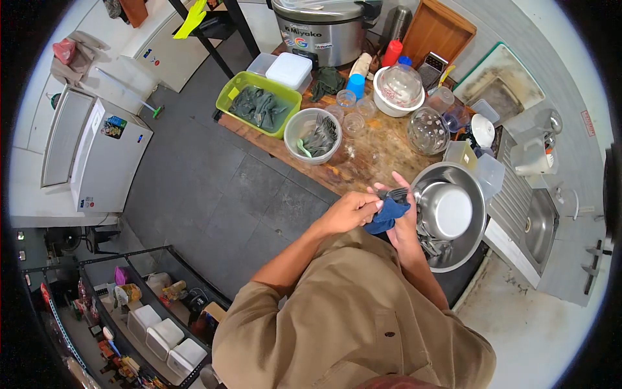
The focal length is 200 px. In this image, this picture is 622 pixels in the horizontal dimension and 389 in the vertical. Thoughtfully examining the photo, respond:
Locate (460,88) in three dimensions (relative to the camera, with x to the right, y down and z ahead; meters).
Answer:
(0.669, -0.480, 0.640)

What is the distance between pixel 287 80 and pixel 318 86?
0.489 feet

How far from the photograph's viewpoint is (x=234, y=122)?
0.775 meters

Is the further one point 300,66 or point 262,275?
point 300,66

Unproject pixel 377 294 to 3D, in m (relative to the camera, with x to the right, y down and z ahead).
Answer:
(0.104, 0.169, 0.288)

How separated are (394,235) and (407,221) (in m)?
0.056

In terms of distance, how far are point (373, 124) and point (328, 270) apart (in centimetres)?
58.8

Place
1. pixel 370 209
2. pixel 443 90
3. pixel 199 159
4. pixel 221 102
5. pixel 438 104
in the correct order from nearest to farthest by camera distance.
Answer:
pixel 370 209
pixel 443 90
pixel 438 104
pixel 221 102
pixel 199 159

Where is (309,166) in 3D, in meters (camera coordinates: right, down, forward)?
(-0.023, -0.103, 0.765)

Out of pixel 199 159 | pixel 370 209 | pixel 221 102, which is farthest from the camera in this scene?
pixel 199 159

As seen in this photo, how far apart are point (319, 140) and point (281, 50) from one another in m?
0.560

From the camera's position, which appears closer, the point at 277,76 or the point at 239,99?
the point at 277,76

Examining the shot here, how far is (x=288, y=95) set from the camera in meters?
0.678

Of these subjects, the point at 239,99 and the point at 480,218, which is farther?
the point at 239,99

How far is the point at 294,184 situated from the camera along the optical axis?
149.2 cm

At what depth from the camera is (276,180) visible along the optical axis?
1.495 metres

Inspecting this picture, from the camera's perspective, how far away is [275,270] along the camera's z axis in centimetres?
40.1

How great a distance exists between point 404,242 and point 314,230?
8.03 inches

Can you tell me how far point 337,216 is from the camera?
0.390 meters

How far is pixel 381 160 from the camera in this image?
725mm

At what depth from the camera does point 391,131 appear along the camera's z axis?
724 millimetres

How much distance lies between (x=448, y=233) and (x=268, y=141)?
2.526ft

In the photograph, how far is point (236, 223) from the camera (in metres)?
1.481
